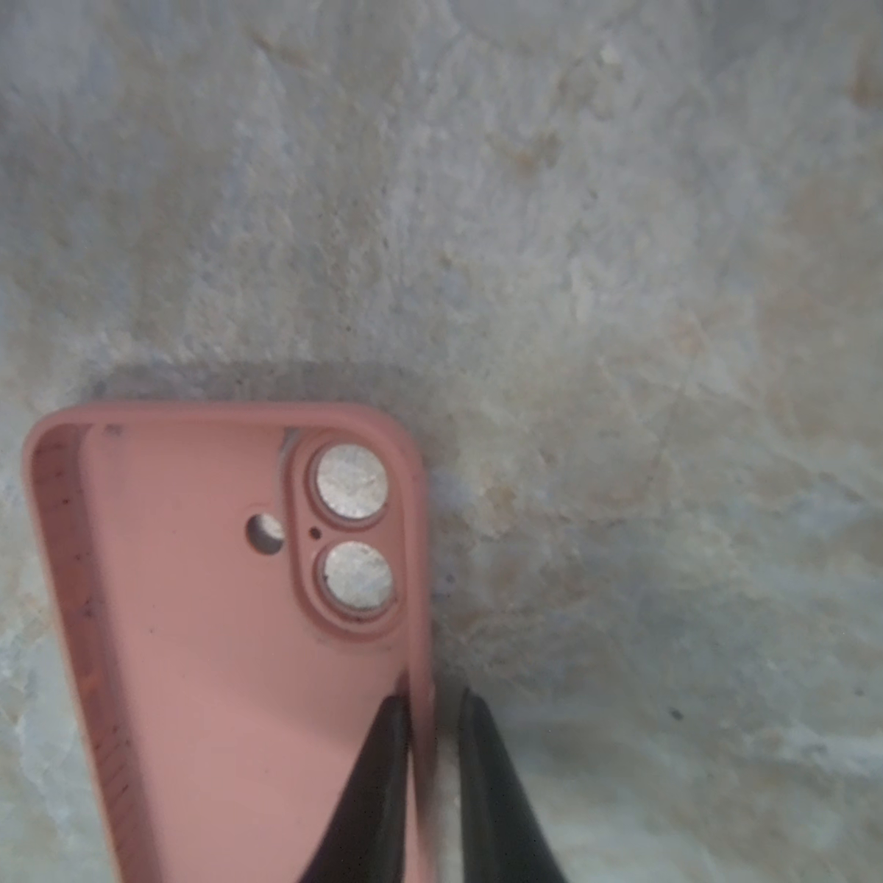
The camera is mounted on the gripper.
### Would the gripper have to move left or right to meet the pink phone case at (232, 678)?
Left.

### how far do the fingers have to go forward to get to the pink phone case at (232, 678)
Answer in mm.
10 millimeters.

